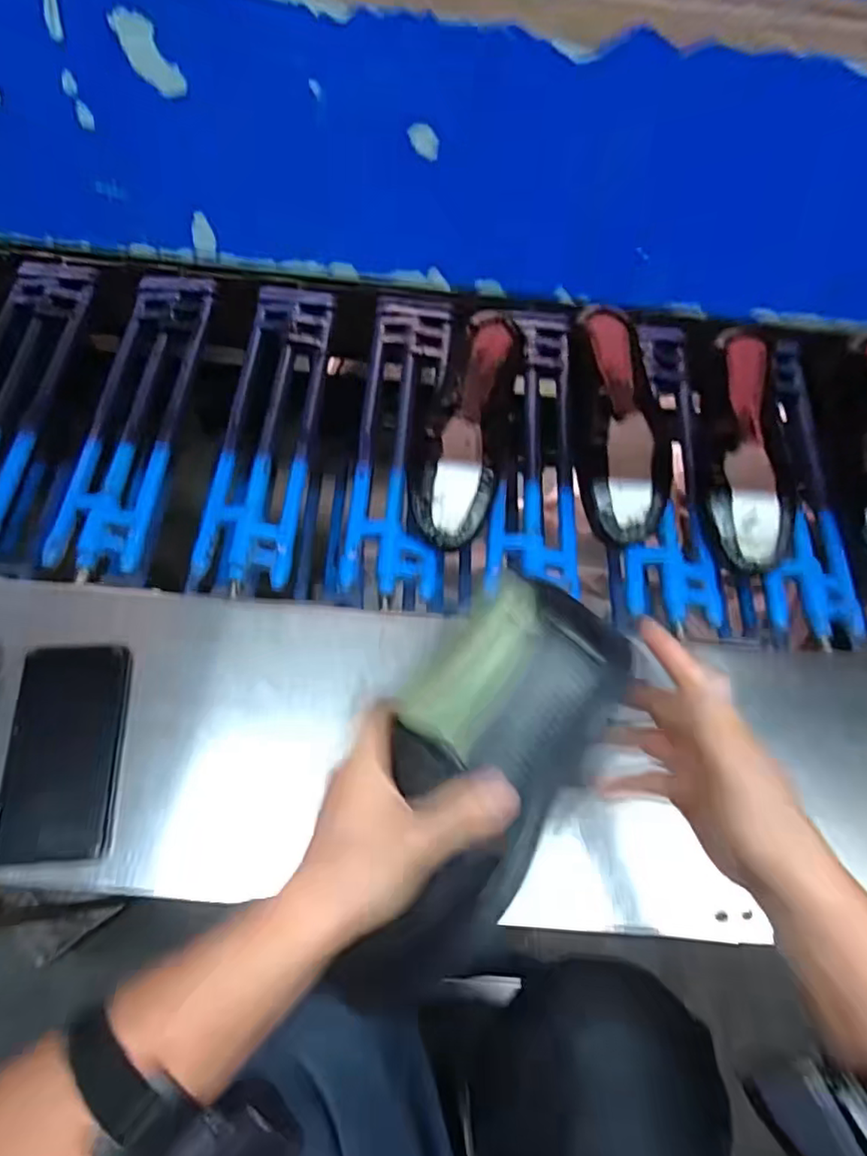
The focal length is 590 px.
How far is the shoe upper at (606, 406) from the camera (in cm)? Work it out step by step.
Edges: (605, 308), (625, 548)
True size: about 24.9 cm
Apparent size = sqrt((625 - 605)^2 + (548 - 308)^2) = 241 px
Depth = focal length * true size / apparent size = 590 * 24.9 / 241 = 61.0 cm
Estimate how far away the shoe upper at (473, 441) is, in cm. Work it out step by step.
Edges: (485, 310), (443, 552)
True size: about 24.2 cm
Apparent size = sqrt((485 - 443)^2 + (552 - 310)^2) = 246 px
Depth = focal length * true size / apparent size = 590 * 24.2 / 246 = 58.0 cm
